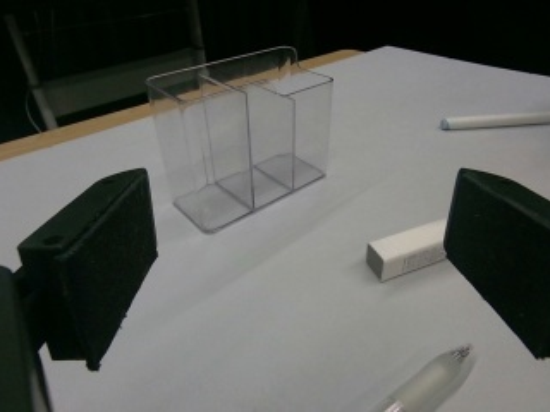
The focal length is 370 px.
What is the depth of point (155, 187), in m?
0.33
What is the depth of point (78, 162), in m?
0.38
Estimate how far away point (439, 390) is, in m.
0.18
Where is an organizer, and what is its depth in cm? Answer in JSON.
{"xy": [243, 107], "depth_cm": 24.1}
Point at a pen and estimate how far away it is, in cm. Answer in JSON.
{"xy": [425, 387], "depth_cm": 17.8}
